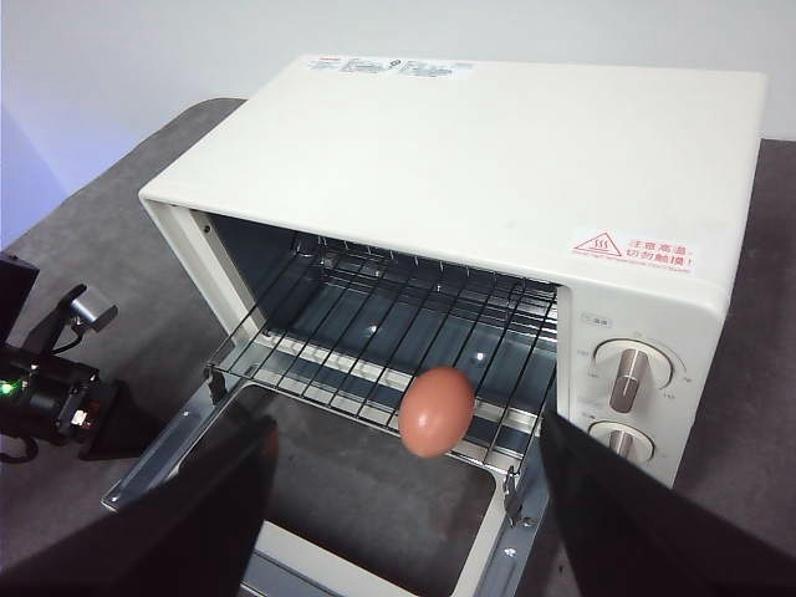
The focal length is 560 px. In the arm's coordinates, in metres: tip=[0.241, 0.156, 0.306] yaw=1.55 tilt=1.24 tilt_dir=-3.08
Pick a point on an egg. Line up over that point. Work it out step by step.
Egg: pixel (435, 416)
Spot straight below the gripper: (469, 583)
Error right in the picture: about -0.025 m
Error up in the picture: about 0.142 m
Picture right, in the arm's axes = (cos(yaw), sin(yaw)) = (cos(1.55), sin(1.55)) = (0.021, 1.000)
Picture up, in the arm's axes = (-sin(yaw), cos(yaw)) = (-1.000, 0.021)
Move = error right * picture right + error up * picture up = -0.025 * (0.021, 1.000) + 0.142 * (-1.000, 0.021) = (-0.143, -0.022) m
Target = tip + move = (0.241, 0.156) + (-0.143, -0.022) = (0.098, 0.134) m
Distance to move = sqrt((-0.143)^2 + (-0.022)^2) = 0.145 m
Lined up before moving (within 0.02 m)? 0.145 >= 0.02, so no
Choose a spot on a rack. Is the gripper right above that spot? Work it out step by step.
Rack: pixel (346, 320)
Spot straight below the gripper: (469, 583)
Error right in the picture: about -0.115 m
Error up in the picture: about 0.309 m
Picture right, in the arm's axes = (cos(yaw), sin(yaw)) = (cos(1.55), sin(1.55)) = (0.021, 1.000)
Picture up, in the arm's axes = (-sin(yaw), cos(yaw)) = (-1.000, 0.021)
Move = error right * picture right + error up * picture up = -0.115 * (0.021, 1.000) + 0.309 * (-1.000, 0.021) = (-0.311, -0.109) m
Target = tip + move = (0.241, 0.156) + (-0.311, -0.109) = (-0.070, 0.047) m
Distance to move = sqrt((-0.311)^2 + (-0.109)^2) = 0.330 m
Lined up (within 0.02 m)? 0.330 >= 0.02, so no
